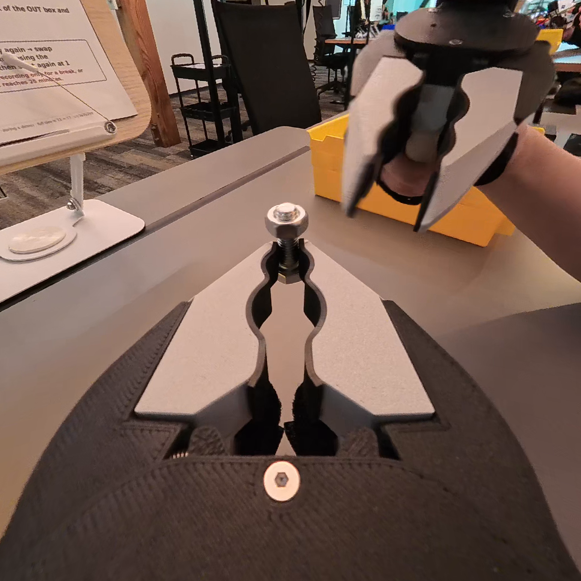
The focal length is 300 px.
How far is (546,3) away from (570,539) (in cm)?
636.2

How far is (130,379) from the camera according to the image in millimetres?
73

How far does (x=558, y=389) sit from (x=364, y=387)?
268 millimetres

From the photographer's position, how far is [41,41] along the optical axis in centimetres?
28.2

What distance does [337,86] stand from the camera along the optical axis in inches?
169.37

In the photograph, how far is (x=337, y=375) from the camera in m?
0.074

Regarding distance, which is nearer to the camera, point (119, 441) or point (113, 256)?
point (119, 441)

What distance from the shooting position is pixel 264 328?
29.4cm

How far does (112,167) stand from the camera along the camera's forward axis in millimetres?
2502

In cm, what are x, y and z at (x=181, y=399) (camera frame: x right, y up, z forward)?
(-2.4, -2.4, 6.9)

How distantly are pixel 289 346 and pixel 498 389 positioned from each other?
0.171 metres

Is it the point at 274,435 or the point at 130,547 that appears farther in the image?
the point at 274,435

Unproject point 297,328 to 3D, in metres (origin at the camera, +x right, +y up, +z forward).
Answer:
(0.007, -0.036, 0.294)

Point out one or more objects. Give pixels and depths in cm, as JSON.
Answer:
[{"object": "bolt", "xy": [286, 256], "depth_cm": 13.3}, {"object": "printed sheet", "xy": [17, 39], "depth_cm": 26.9}, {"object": "silver nut", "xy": [285, 222], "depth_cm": 12.2}, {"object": "yellow bin", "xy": [328, 160], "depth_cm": 43.9}, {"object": "white stand", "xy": [28, 261], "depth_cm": 37.0}]

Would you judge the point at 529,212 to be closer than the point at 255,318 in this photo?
No

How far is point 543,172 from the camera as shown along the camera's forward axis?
0.240 meters

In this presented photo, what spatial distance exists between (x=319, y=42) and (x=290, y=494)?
5120mm

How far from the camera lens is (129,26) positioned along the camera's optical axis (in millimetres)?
2231
